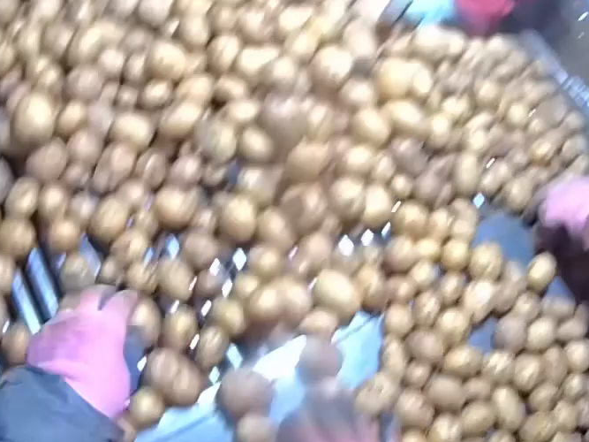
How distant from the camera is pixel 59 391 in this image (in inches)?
13.41

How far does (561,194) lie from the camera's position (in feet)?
2.190

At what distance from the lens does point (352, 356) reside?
1.979 feet

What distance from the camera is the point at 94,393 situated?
373 mm

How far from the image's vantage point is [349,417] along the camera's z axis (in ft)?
1.674

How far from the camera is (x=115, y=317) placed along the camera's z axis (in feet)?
1.348

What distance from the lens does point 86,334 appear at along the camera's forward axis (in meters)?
0.389

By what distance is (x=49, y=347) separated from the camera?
15.18 inches

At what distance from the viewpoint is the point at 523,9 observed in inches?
40.36
